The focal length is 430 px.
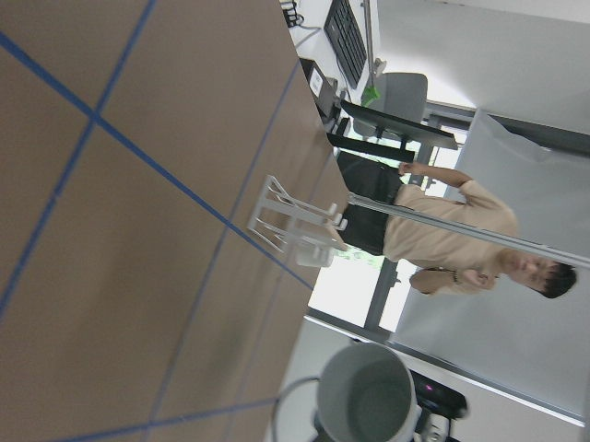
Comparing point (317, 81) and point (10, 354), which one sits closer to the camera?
point (10, 354)

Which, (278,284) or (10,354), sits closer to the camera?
(10,354)

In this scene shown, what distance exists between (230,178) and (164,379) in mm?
405

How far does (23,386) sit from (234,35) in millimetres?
592

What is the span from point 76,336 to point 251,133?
1.581ft

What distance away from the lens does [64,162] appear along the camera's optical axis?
0.488 meters

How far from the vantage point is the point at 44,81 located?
438 mm

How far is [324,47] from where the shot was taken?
51.88 inches

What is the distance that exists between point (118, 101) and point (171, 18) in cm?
13.9

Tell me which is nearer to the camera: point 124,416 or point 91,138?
point 91,138

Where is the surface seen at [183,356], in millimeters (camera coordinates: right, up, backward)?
(-223, -267, -858)

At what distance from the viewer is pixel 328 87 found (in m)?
1.275

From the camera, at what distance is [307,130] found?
1.114 metres

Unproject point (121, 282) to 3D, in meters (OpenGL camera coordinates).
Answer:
(-0.257, -0.087, -0.632)

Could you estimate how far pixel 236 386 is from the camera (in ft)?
3.811

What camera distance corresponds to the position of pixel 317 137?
118.9cm

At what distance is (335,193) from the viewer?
4.926 feet

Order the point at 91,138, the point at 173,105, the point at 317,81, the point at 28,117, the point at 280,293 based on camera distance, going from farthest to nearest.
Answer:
the point at 280,293 > the point at 317,81 > the point at 173,105 > the point at 91,138 > the point at 28,117

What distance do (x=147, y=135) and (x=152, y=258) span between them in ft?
0.653

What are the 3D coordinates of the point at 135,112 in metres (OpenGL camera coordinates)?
(-0.211, 0.145, -0.562)

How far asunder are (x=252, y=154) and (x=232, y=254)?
220 millimetres

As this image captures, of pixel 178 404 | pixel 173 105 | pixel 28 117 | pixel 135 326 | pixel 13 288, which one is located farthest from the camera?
pixel 178 404

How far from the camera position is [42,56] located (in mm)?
429
